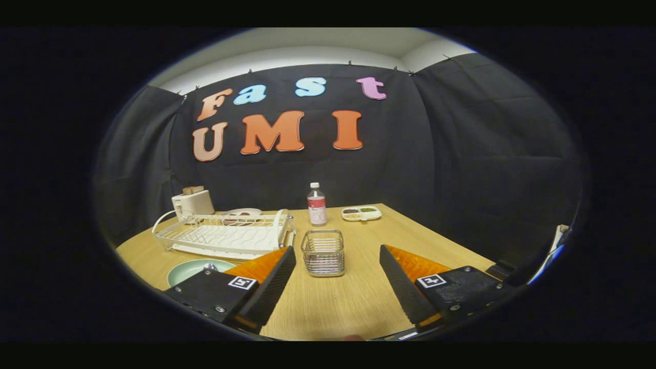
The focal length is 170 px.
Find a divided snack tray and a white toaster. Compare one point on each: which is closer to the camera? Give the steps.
Divided snack tray: at (361, 212), depth ~ 68.7 cm
White toaster: at (192, 203), depth ~ 55.2 cm
Depths: 55.2 < 68.7
Answer: white toaster
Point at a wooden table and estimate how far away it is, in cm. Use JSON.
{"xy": [353, 302], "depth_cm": 22.7}
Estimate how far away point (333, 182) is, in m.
0.878
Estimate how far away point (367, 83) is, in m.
0.797
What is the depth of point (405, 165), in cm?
85.1
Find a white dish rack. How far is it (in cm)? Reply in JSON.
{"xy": [225, 234], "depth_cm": 48.4}
